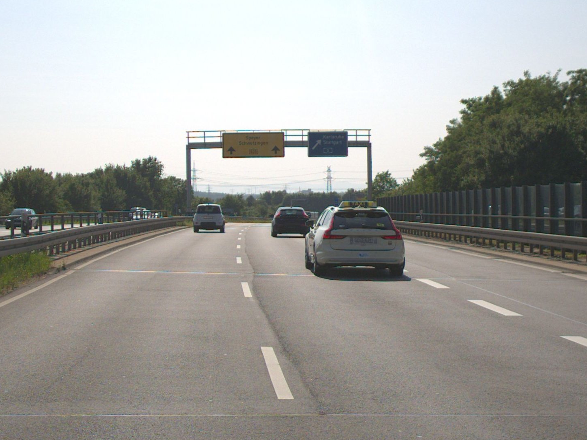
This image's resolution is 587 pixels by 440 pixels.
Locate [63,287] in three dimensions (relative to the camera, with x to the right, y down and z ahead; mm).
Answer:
(-4057, 1187, 24573)

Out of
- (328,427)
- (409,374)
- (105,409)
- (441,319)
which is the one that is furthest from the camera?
(441,319)

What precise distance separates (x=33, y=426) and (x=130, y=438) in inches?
34.2

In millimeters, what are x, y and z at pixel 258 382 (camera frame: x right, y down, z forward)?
(-300, 1371, 11887)

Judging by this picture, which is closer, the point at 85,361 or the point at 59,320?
the point at 85,361

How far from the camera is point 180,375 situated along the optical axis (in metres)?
12.3

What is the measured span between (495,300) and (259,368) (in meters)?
10.1

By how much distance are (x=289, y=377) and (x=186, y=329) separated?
472cm

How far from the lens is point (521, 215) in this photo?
49.0 m

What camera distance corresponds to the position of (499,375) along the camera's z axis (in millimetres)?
12724

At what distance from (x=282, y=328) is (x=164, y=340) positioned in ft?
6.85

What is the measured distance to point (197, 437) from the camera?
9.12m

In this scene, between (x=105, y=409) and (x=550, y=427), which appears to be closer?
(x=550, y=427)

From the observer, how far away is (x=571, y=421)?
1001 cm

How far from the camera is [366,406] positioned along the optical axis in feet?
34.5

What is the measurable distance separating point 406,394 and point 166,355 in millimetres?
3441

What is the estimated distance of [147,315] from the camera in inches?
739

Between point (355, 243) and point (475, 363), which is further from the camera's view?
point (355, 243)

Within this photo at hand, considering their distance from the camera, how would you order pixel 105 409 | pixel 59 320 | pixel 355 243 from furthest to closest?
pixel 355 243 → pixel 59 320 → pixel 105 409

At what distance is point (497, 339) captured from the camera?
634 inches

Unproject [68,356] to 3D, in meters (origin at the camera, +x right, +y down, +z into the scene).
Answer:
(-2.23, 1.34, 13.82)

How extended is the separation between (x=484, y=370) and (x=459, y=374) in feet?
1.71

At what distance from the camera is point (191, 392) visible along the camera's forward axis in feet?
36.4
